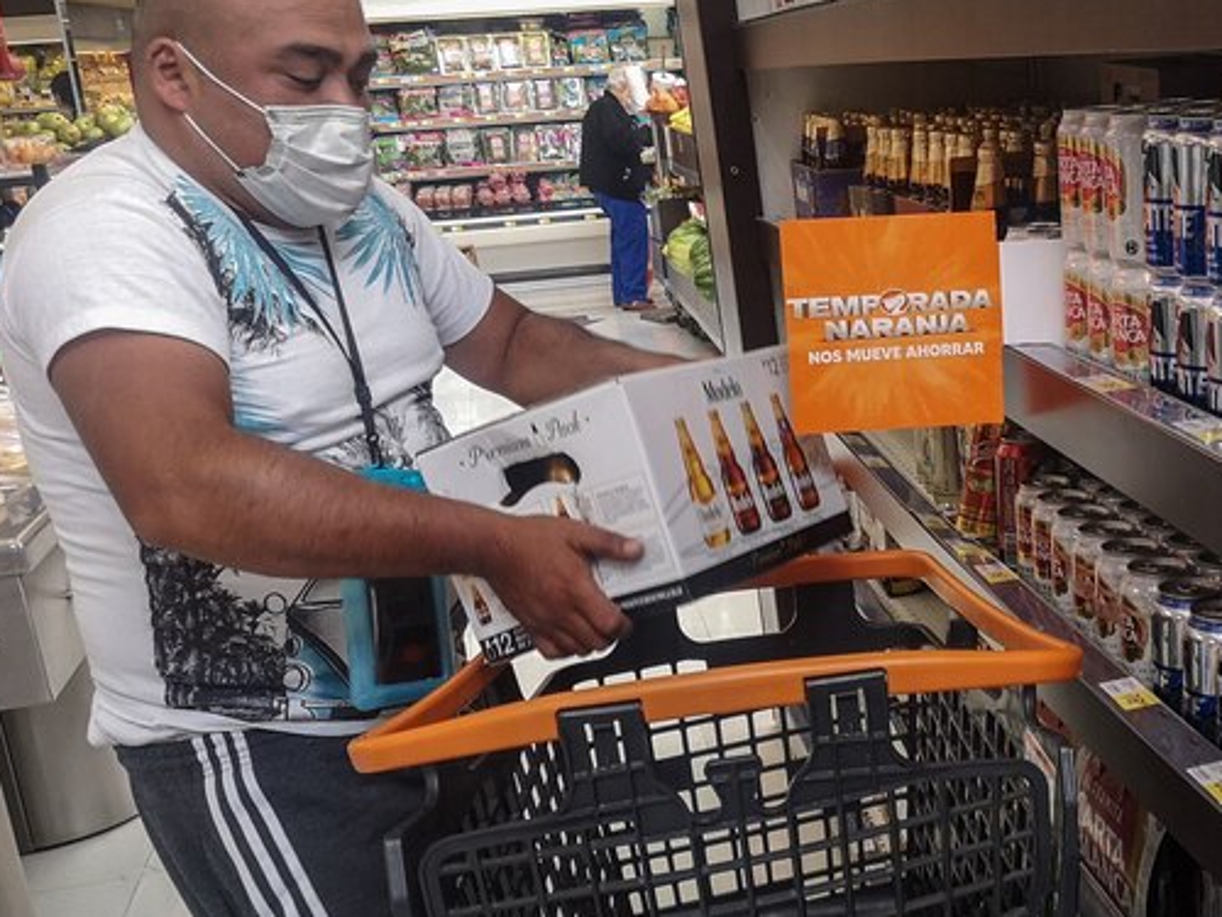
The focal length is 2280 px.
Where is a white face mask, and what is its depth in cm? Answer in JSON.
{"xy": [301, 157], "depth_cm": 158.5}
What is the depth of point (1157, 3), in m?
1.451
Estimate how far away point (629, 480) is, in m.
1.352
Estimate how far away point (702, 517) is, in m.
1.389
